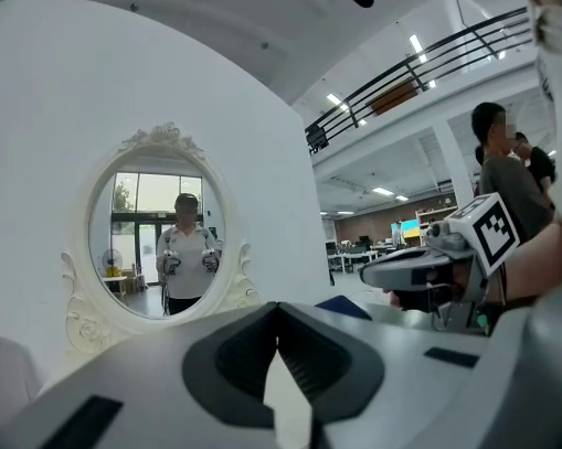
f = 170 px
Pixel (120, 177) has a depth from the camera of 393mm.
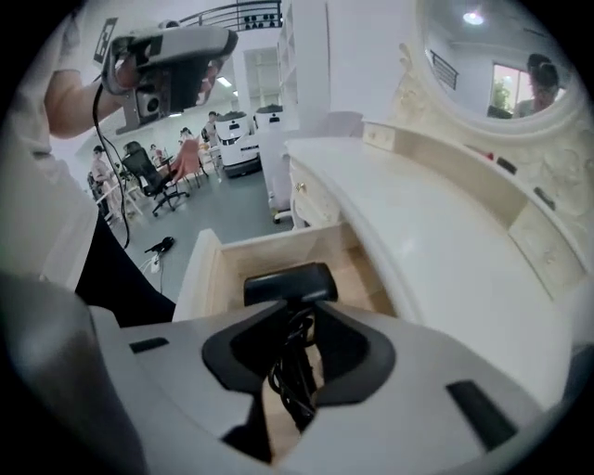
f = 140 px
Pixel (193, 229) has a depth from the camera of 1349mm.
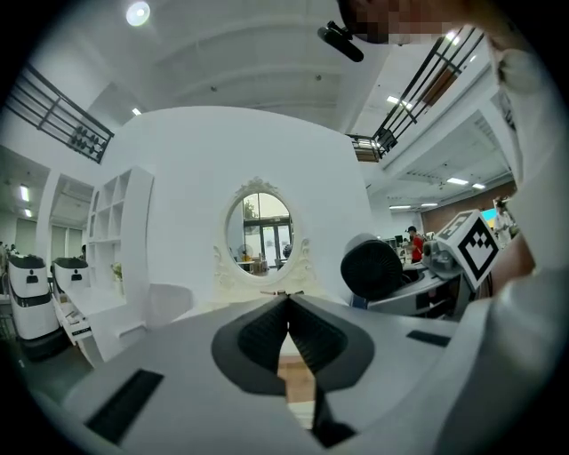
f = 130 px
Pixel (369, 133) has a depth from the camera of 3482mm.
